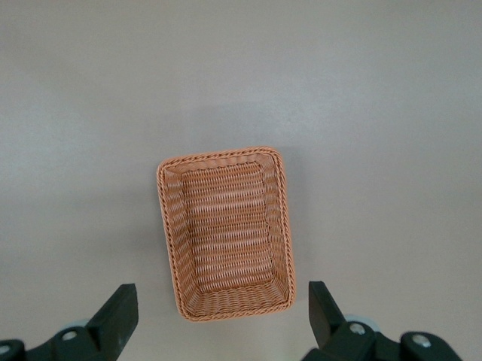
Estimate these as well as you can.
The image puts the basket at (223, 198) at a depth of 623 mm.
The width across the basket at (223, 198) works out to 243 mm.
